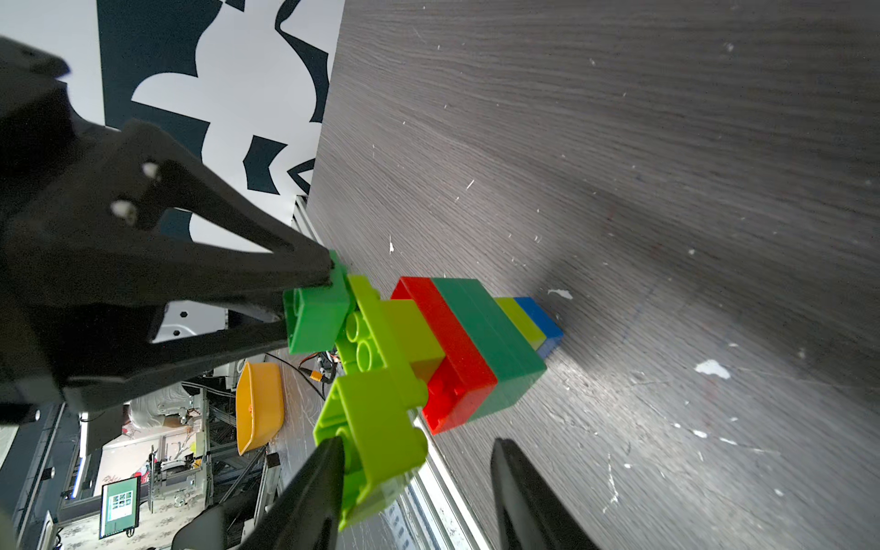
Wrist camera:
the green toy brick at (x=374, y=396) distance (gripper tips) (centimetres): 2.3
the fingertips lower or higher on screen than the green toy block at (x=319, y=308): lower
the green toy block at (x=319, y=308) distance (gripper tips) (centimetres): 6.4
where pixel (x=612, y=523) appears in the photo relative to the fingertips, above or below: below
